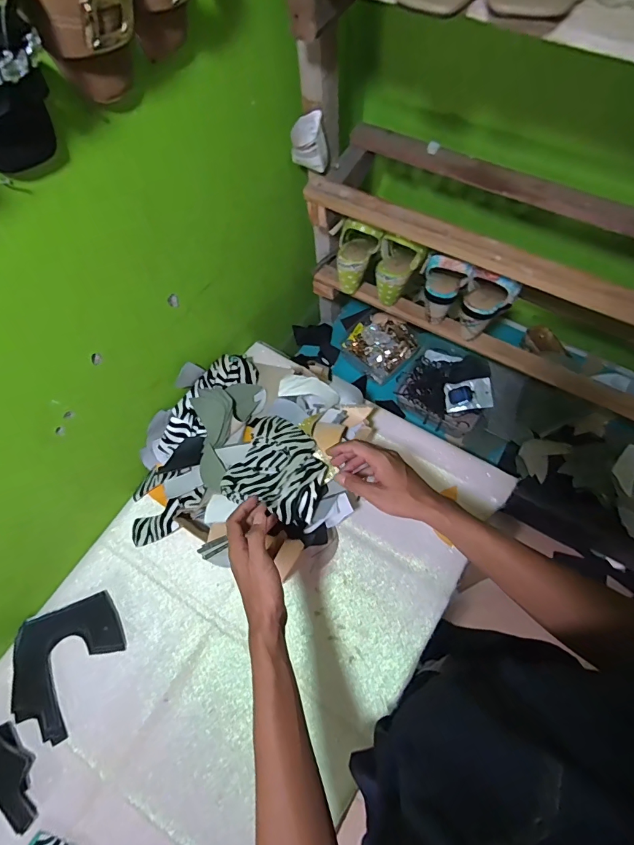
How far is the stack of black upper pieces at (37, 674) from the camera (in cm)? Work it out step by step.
Edges: (103, 591), (16, 723)
Actual size: about 26.8 cm
Apparent size = sqrt((103 - 16)^2 + (723 - 591)^2) = 158 px
Focal length: about 410 px
Distance from the camera = focal length * actual size / apparent size = 410 * 26.8 / 158 = 69.5 cm
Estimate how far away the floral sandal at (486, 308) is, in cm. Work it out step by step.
Edges: (501, 276), (467, 339)
Actual size: about 12.8 cm
Apparent size = sqrt((501 - 467)^2 + (339 - 276)^2) = 72 px
Distance from the camera = focal length * actual size / apparent size = 410 * 12.8 / 72 = 72.9 cm
